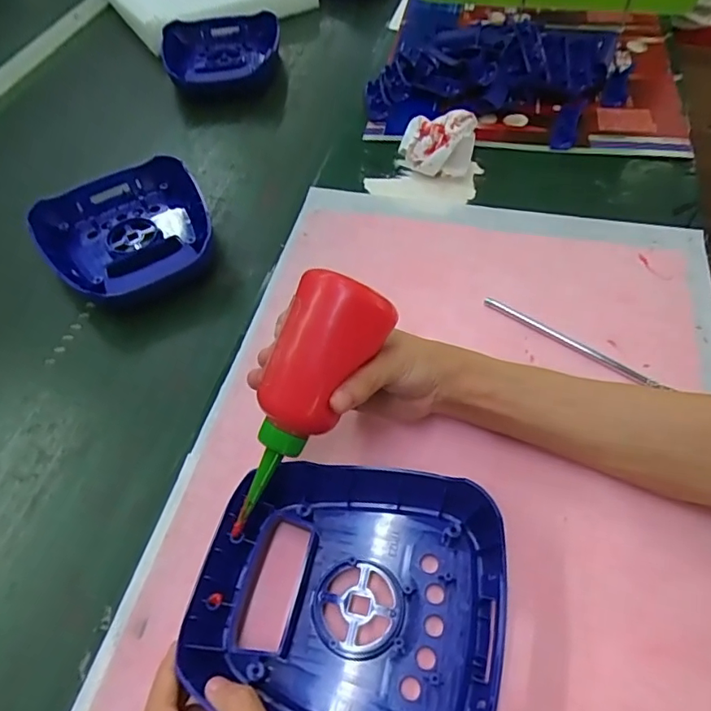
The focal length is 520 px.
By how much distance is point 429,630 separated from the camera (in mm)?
319

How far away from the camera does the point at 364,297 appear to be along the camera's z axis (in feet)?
1.002

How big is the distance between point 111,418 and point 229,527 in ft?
0.559

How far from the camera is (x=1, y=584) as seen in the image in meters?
0.360

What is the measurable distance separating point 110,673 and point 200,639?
6.8cm

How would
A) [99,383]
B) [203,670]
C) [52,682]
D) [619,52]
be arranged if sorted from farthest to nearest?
[619,52] > [99,383] > [52,682] > [203,670]

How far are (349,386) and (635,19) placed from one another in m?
0.753

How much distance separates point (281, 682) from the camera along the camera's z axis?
305 millimetres

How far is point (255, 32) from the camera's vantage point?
0.762 meters

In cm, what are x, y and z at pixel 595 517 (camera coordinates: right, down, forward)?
(16.4, 11.1, 35.6)

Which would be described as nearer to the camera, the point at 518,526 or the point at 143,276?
the point at 518,526

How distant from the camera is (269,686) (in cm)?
30.5

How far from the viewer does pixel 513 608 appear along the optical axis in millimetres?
328

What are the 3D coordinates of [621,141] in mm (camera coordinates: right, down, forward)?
(303, -244, 592)

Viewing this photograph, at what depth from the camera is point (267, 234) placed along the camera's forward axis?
54.7cm

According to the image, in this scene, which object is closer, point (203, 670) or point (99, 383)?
point (203, 670)

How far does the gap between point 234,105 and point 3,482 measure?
1.779 feet

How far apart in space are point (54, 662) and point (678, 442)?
0.423 metres

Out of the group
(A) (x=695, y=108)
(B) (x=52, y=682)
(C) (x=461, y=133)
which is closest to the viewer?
(B) (x=52, y=682)

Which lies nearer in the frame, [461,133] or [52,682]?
[52,682]

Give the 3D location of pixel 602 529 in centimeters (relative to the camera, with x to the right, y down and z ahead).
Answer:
(16.7, 11.8, 35.2)

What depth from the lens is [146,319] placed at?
0.500 metres

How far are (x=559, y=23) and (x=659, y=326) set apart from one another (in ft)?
1.779
